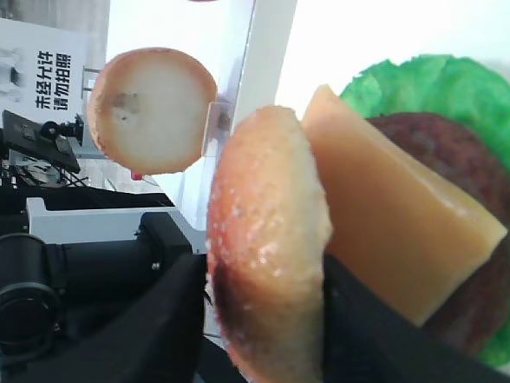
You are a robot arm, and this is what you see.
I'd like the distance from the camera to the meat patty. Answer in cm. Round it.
About 13 cm.
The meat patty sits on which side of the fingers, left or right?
Right.
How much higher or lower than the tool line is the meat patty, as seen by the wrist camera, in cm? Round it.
Down: 1 cm.
